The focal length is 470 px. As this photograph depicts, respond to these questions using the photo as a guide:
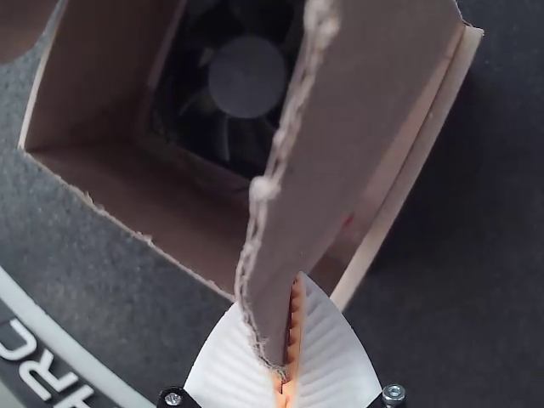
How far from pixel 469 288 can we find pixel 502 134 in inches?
3.20

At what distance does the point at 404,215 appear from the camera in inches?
9.06

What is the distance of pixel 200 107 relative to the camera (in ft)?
0.823

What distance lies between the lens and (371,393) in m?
0.104

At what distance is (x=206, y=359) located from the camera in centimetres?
11.4

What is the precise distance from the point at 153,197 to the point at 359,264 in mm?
112

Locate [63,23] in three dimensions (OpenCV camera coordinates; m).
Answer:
(-0.101, -0.089, 0.179)

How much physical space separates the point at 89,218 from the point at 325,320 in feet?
0.764

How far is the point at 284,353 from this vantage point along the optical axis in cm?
11.6

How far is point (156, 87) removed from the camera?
26.1 centimetres

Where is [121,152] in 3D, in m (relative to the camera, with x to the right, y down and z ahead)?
(-0.091, -0.036, 0.256)

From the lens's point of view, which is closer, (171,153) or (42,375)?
(171,153)

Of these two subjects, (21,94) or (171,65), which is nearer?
(171,65)

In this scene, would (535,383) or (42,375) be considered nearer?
(535,383)

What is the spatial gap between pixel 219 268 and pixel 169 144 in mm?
103

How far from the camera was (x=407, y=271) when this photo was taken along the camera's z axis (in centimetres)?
23.4

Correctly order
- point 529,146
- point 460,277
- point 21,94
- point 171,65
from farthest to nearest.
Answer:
point 21,94 > point 171,65 > point 460,277 > point 529,146

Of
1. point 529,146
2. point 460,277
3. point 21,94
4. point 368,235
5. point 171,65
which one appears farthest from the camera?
point 21,94

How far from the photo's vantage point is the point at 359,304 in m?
0.247

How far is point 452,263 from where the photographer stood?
8.86 inches

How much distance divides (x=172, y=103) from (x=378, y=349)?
0.183m

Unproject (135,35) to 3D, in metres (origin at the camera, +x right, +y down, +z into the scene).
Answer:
(-0.079, -0.099, 0.231)

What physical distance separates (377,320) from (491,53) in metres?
0.155
